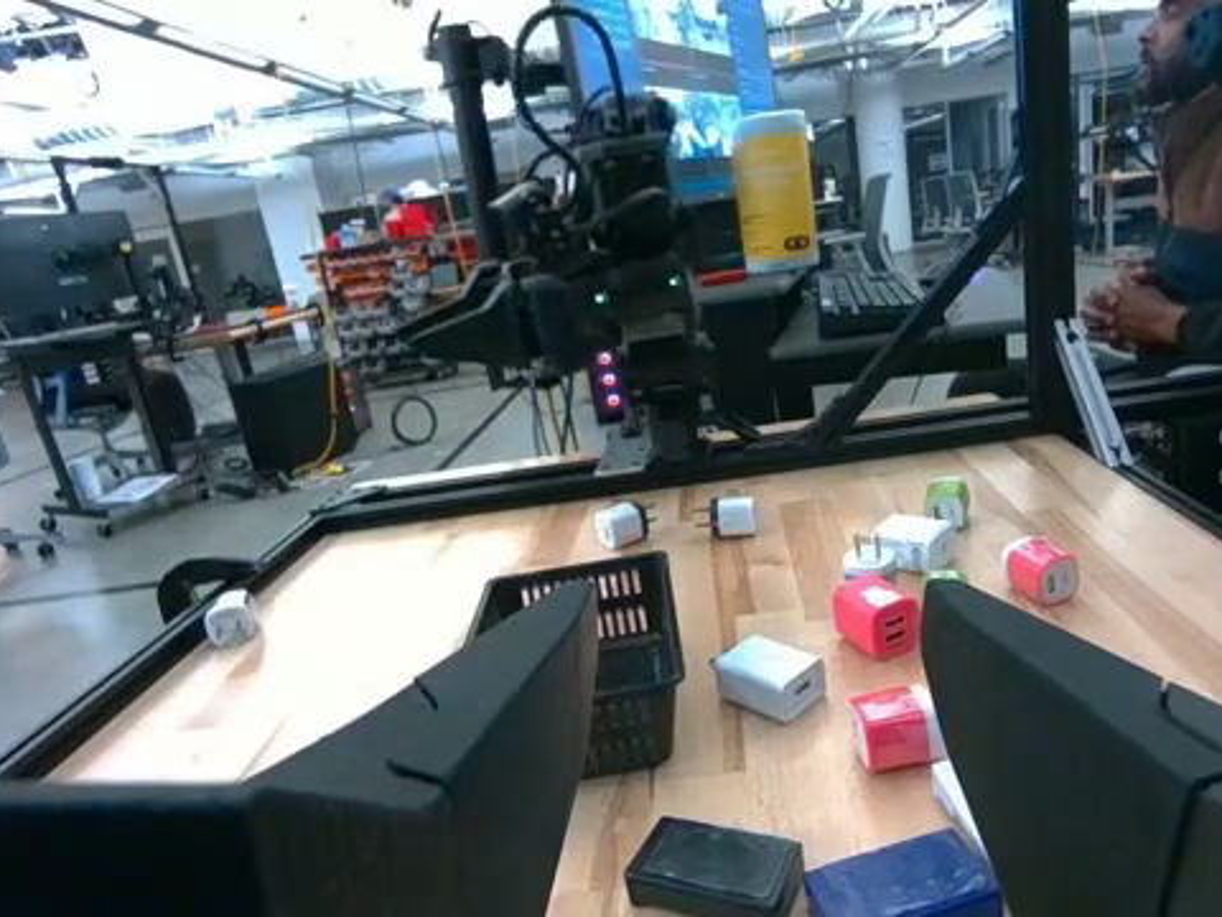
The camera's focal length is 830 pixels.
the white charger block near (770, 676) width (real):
4 cm
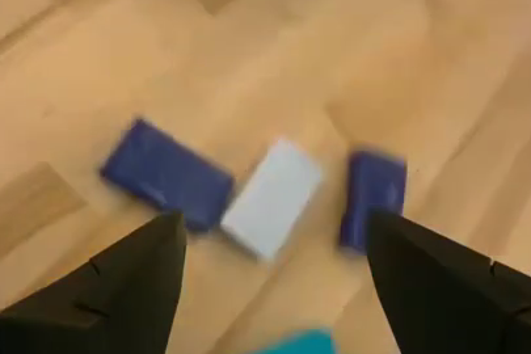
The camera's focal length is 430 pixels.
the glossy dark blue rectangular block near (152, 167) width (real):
3 cm
